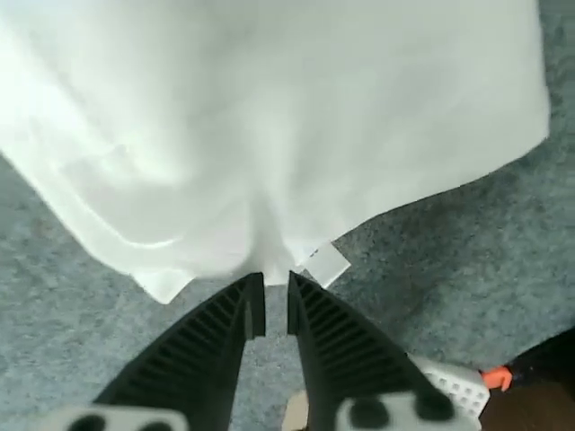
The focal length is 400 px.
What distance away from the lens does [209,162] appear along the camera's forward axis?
0.148 m

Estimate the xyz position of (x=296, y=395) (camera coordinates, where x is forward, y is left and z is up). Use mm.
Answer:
(240, -6, -106)

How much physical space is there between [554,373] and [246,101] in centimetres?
25.2

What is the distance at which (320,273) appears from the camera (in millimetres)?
193

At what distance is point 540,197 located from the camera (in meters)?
0.186

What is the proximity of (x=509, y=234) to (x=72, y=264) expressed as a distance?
203 mm

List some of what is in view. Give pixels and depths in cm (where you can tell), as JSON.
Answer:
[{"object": "white shirt", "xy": [269, 134], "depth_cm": 14.1}, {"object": "small label", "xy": [323, 266]}]

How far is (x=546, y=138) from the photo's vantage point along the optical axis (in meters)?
0.170

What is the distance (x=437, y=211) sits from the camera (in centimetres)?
18.4

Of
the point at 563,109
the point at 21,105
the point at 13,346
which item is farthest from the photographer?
the point at 13,346

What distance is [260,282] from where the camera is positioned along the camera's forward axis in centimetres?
12.9

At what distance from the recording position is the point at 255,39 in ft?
0.444

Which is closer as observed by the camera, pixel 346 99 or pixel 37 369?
pixel 346 99

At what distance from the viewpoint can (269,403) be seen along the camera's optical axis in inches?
9.56

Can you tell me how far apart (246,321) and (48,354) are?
146 mm

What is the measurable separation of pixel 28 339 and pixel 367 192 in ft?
0.586

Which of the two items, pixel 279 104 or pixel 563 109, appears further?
pixel 563 109

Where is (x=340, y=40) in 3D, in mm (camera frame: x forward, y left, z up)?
(137, -19, 59)
